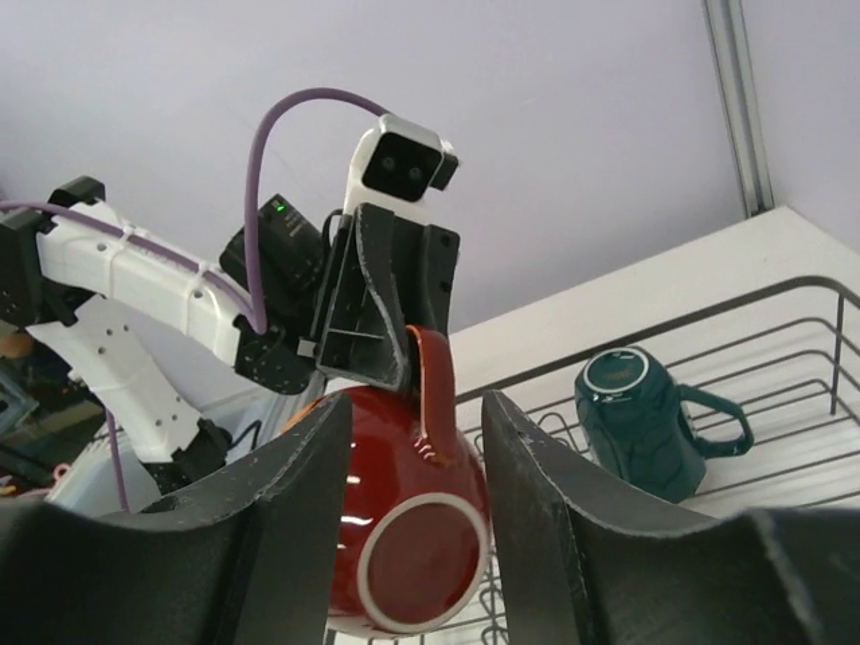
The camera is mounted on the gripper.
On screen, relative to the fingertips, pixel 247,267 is higher.
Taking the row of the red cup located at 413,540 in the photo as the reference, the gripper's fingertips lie above it.
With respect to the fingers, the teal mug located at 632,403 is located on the right.
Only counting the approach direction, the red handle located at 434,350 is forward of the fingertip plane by 6.7 cm.
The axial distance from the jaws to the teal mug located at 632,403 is 11.4 cm.
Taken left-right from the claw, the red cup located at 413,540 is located 0.3 cm left.
